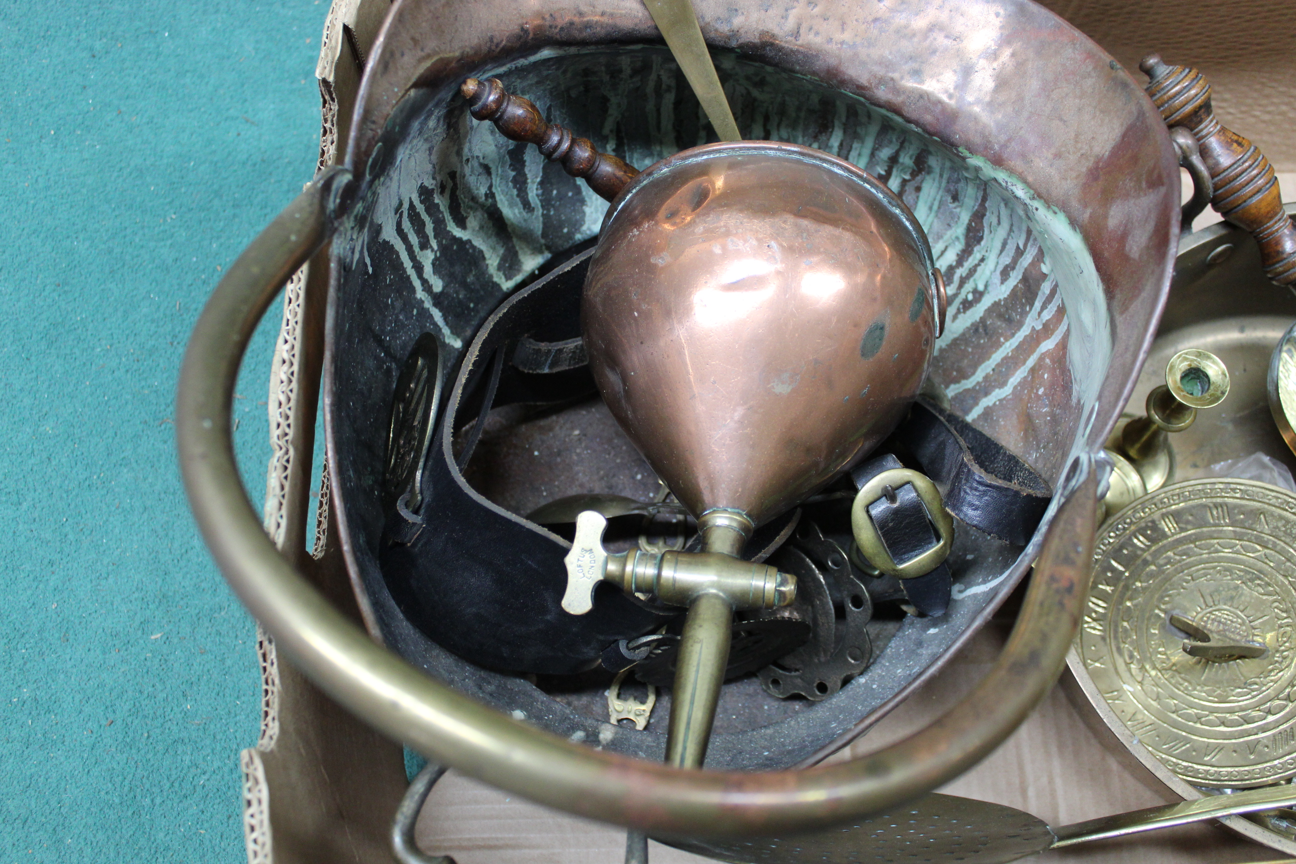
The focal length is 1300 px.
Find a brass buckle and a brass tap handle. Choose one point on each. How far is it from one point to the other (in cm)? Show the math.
Brass buckle: at (875, 539), depth ≈ 57.6 cm
Brass tap handle: at (666, 573), depth ≈ 48.1 cm
Difference across the image ≈ 9.4 cm
Depth difference = 57.6 - 48.1 = 9.5 cm
Straight-line distance = sqrt(difference across the image^2 + depth difference^2) = sqrt(9.4^2 + 9.5^2) = 13.4 cm
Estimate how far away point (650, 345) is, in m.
0.53
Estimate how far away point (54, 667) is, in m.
0.75
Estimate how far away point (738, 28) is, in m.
0.62
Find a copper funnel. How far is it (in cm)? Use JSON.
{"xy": [758, 320], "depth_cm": 51.9}
